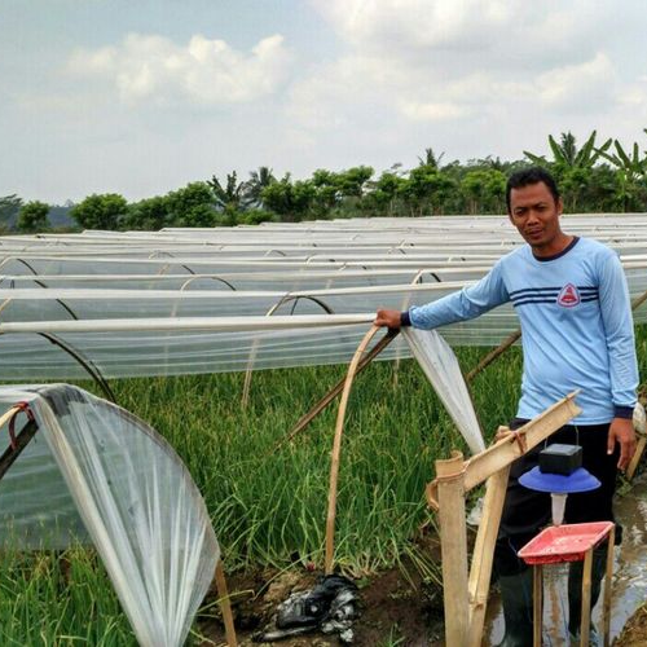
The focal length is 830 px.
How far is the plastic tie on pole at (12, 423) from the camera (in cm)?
225.8
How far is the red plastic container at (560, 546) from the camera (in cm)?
211.9
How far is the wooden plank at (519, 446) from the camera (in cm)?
221.7
